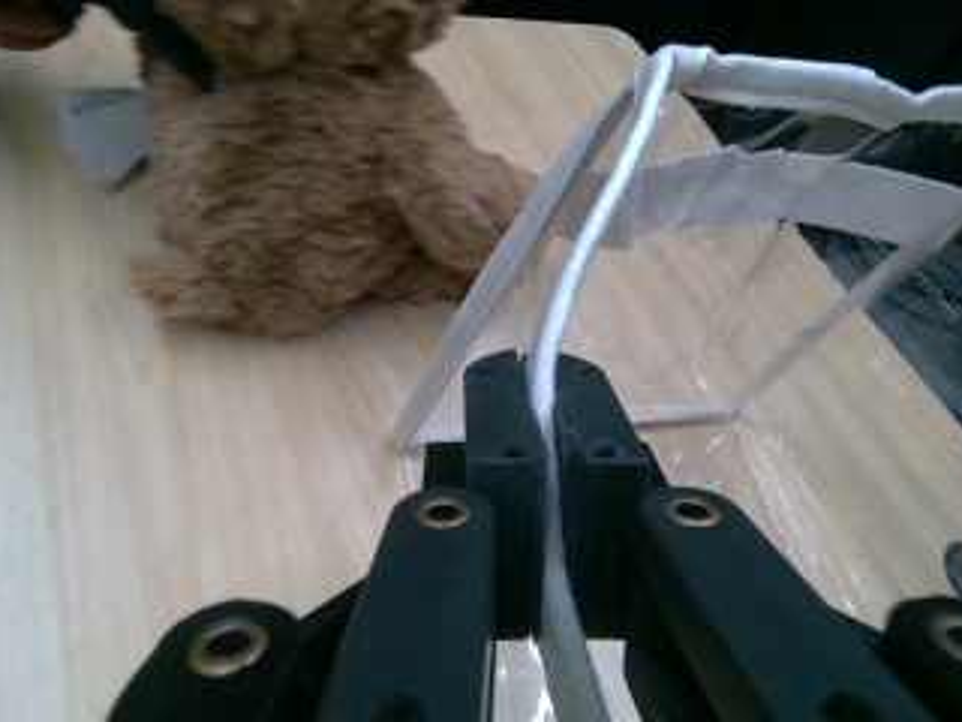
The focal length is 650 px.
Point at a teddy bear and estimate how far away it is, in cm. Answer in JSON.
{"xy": [335, 203], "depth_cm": 25.7}
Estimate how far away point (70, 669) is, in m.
0.224
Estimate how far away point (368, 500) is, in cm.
28.8
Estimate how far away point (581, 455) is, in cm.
8.1
